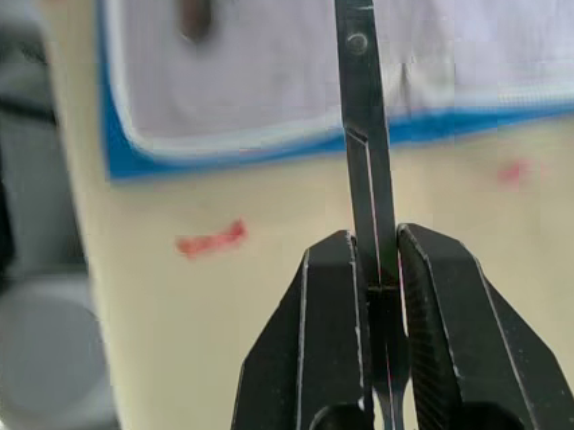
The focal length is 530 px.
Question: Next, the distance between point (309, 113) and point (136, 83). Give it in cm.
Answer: 5.2 centimeters

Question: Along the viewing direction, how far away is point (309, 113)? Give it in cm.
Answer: 14.7 centimeters

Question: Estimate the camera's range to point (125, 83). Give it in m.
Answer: 0.157 meters

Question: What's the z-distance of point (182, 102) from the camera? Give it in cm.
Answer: 15.3 centimeters

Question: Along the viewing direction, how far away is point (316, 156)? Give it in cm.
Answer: 14.8 centimeters

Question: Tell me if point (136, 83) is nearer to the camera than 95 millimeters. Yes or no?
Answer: No

